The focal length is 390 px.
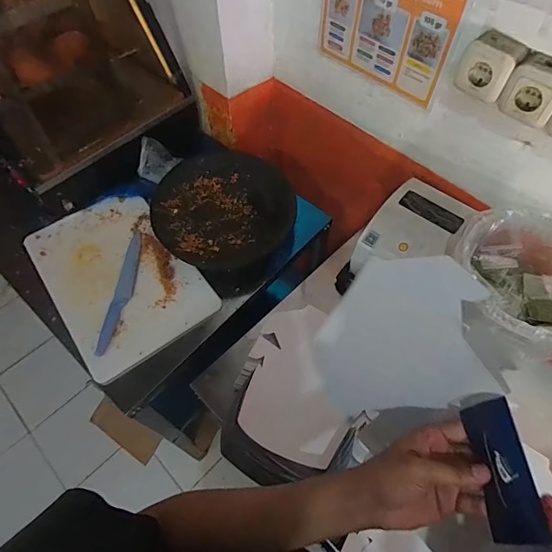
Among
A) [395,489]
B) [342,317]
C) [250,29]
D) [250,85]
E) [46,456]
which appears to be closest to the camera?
[395,489]

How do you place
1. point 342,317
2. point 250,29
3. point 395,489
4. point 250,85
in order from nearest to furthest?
point 395,489
point 342,317
point 250,29
point 250,85

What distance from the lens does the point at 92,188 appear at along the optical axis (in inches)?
38.97

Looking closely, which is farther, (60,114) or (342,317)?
(60,114)

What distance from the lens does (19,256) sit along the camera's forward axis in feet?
2.987

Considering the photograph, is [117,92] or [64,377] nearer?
[117,92]

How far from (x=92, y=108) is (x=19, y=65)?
18.0cm

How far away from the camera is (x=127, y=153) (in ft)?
3.313

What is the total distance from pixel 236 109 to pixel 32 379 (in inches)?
50.74

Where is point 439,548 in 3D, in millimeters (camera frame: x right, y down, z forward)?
(180, 299, 432)

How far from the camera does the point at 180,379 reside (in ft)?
2.764

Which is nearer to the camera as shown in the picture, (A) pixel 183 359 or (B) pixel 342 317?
(B) pixel 342 317

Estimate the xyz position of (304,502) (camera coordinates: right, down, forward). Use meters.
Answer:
(0.029, 0.232, 0.402)

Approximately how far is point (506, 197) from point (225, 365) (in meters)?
0.651

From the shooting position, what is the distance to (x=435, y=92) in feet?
2.471

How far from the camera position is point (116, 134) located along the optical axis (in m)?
0.982

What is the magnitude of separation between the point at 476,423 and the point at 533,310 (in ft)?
1.527

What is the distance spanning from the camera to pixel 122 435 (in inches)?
48.40

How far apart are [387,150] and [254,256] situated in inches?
15.77

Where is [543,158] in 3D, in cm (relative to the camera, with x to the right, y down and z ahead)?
(46.8, -20.5, 68.9)

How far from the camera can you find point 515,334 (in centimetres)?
63.8

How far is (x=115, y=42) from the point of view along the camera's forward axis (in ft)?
2.884

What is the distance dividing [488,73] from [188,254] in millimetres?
649
